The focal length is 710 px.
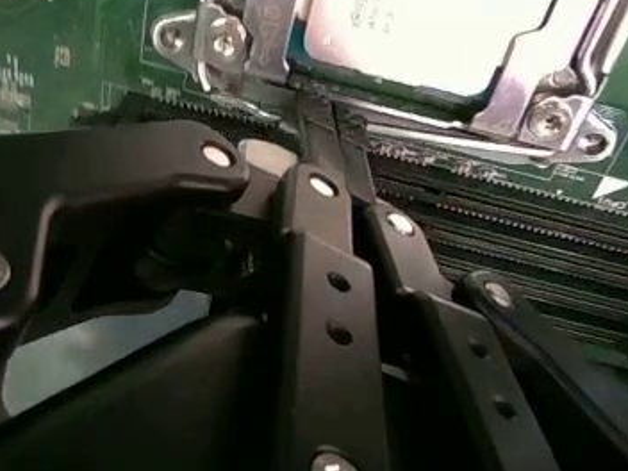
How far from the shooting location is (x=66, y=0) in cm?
14.8

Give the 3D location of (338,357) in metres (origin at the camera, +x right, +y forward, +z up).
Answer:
(0.003, 0.079, -0.013)

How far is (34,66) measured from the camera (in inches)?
6.27

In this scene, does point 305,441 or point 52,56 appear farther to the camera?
point 52,56

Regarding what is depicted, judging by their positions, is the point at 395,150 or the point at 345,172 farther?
the point at 395,150

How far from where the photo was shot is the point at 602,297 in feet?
0.585

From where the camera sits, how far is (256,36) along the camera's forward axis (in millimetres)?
142

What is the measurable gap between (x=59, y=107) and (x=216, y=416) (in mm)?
116

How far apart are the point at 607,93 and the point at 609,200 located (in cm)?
2.8

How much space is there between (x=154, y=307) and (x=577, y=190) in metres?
0.103

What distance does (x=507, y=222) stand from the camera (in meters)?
0.170

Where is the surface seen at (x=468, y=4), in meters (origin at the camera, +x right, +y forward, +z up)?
(0.029, 0.133, 0.044)

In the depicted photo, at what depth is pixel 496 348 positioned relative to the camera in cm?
9.8

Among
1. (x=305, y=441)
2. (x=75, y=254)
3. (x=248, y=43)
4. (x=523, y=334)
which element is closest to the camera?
(x=305, y=441)

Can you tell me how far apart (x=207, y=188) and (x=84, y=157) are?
1.9 cm

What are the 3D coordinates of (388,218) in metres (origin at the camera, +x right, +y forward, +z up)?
(0.013, 0.124, 0.003)

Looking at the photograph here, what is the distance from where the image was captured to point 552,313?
0.184 meters

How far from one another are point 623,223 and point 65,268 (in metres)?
0.129

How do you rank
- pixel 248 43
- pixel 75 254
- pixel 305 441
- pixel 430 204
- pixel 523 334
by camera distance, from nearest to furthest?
pixel 305 441 → pixel 75 254 → pixel 523 334 → pixel 248 43 → pixel 430 204

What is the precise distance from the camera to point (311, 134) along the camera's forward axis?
0.138 metres

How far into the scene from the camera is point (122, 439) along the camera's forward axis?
66 millimetres

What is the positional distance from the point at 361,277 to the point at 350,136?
0.187ft

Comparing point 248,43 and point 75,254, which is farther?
point 248,43
